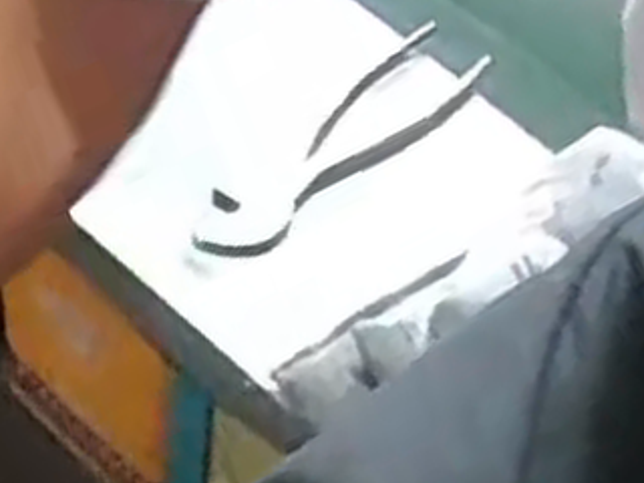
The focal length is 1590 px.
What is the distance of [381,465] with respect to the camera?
58.9cm

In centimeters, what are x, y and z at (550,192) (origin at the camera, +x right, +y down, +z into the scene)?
(11.0, -2.4, 76.9)

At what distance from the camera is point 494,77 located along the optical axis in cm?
87.7

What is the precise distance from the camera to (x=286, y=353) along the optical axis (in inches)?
29.96

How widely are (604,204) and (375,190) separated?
138mm

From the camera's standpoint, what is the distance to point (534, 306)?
605mm

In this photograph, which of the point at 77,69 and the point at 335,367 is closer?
the point at 77,69

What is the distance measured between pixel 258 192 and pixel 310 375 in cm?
12.5

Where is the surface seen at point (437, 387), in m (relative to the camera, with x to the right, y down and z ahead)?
(0.044, 0.055, 0.602)

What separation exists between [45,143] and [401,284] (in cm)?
46.9

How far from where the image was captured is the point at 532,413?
0.570 metres

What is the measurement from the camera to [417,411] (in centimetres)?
59.9

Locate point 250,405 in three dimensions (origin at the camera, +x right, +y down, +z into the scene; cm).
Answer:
(-3.4, 7.9, 76.0)

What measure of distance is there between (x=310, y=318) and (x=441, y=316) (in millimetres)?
91

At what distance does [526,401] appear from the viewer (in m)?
0.575

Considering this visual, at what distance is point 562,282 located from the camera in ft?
1.986

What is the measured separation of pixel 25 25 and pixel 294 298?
1.545ft

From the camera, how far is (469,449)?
22.55 inches

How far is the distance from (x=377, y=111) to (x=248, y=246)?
0.360ft

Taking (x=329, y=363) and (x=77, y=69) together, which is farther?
(x=329, y=363)
